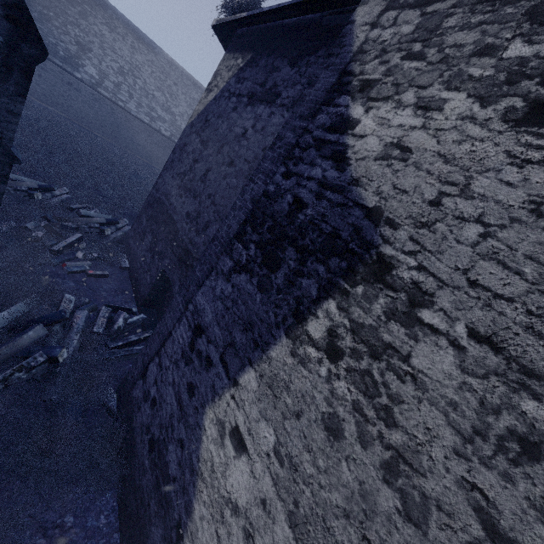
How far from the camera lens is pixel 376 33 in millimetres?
2781

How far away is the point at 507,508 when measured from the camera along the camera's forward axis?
1.26m

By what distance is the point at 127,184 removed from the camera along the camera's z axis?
1382 cm

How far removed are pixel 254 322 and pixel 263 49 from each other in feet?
20.9

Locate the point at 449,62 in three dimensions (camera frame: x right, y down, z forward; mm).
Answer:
(1381, -1632, 2119)

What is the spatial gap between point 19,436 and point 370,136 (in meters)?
5.24

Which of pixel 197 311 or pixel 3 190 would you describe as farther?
pixel 3 190

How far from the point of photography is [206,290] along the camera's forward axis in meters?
3.59

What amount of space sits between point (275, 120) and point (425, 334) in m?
4.50

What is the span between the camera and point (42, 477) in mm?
3156

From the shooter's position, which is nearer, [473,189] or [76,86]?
[473,189]

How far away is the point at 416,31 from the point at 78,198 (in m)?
10.5

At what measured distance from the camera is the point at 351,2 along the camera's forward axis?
4.05m

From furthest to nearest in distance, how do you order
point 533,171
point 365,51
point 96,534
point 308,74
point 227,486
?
point 308,74, point 96,534, point 365,51, point 227,486, point 533,171

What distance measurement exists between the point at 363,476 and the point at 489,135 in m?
2.32

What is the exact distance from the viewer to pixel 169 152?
25.6 metres

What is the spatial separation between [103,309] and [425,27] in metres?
6.59

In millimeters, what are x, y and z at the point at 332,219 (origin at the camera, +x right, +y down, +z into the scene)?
(550, -473, 2463)

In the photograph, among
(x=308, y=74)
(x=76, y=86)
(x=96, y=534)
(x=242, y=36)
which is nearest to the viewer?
(x=96, y=534)

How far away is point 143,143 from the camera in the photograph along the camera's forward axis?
79.5 feet

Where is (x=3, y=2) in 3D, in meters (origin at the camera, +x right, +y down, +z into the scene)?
(-3.70, -3.72, 3.75)

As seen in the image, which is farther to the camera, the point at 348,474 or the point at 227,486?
the point at 227,486

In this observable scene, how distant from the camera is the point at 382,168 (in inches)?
89.0
